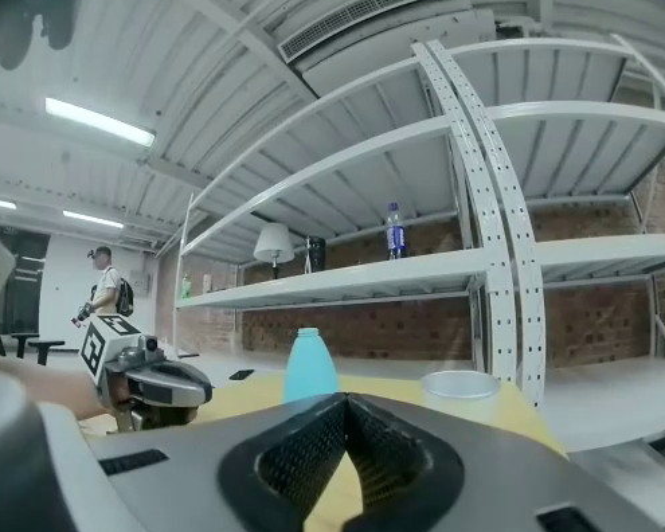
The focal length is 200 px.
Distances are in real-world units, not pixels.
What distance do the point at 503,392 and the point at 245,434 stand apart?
16.51 inches

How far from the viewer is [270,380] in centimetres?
45.9

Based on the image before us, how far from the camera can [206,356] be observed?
51.11 inches

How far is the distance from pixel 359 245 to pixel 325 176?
0.598m

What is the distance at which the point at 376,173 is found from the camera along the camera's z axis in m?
0.768

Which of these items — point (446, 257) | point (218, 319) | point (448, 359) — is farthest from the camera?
point (218, 319)

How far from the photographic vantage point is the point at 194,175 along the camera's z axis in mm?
2496

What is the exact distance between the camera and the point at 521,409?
181 mm

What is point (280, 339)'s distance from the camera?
5.082 feet

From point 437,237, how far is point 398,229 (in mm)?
568

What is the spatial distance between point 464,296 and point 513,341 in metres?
0.669

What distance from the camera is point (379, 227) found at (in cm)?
117.5

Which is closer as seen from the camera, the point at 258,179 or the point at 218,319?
the point at 258,179

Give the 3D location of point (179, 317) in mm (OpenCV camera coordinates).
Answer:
(-2681, 817, 3034)

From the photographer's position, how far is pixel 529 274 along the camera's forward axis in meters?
0.308

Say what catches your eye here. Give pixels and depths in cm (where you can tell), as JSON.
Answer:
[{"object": "cup", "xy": [461, 386]}, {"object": "container", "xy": [311, 364], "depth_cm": 22.1}]

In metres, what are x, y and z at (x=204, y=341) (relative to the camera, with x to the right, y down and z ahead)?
(-1.680, 0.938, 2.312)

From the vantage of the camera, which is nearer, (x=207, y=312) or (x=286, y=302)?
(x=286, y=302)
